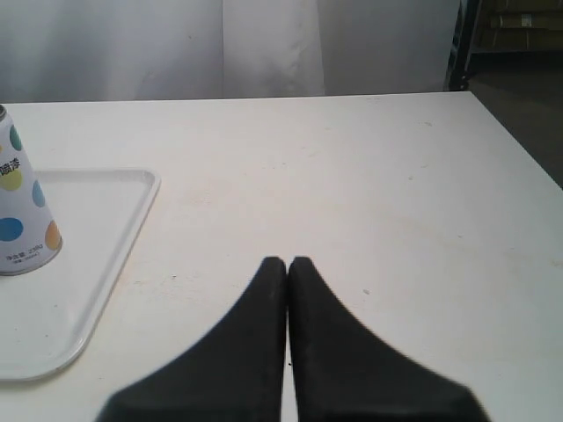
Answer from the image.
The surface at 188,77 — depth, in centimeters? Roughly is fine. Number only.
80
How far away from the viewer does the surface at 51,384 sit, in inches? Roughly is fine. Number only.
11
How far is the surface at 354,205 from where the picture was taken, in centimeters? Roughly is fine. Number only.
46
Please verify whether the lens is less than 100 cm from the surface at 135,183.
Yes.
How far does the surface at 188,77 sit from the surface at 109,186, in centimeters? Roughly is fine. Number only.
37
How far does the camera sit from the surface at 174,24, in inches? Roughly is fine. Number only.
30
